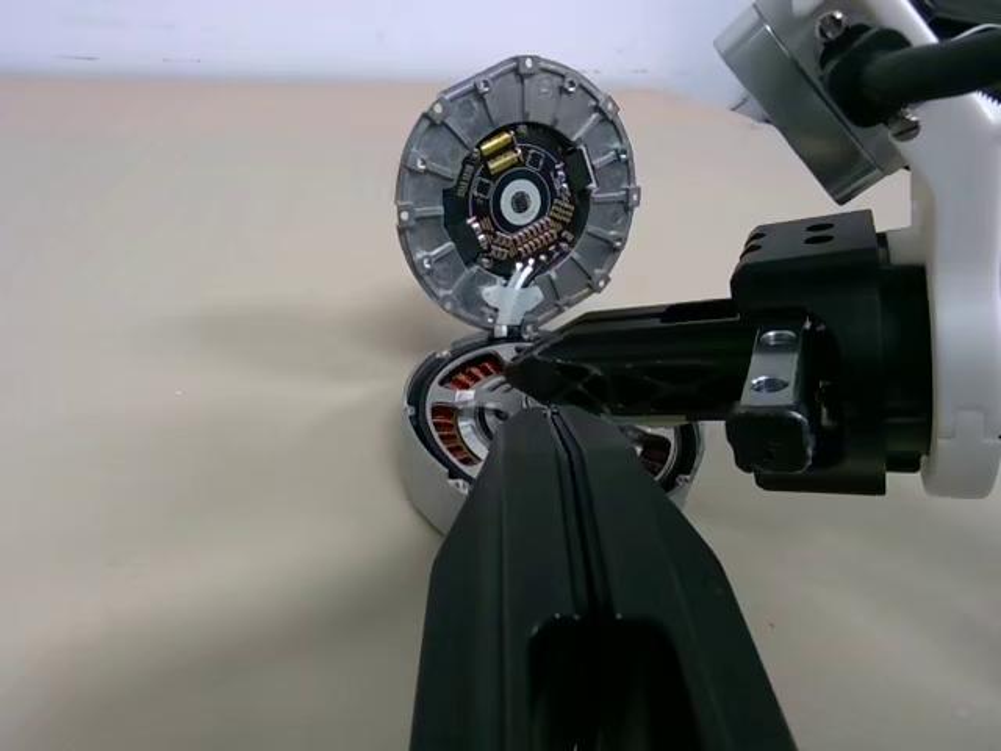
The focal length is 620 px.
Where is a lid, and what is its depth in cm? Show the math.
Location: (520, 191)
Opposite edges: (461, 81), (572, 304)
Size in the image = sqrt((572 - 461)^2 + (304 - 81)^2) = 249 px
Physical size ≈ 8.6 cm
Depth = focal length * physical size / size in the image = 620 * 8.6 / 249 = 21.4 cm
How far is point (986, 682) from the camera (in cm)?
16.2
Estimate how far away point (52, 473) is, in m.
0.182
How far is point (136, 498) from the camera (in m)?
0.178
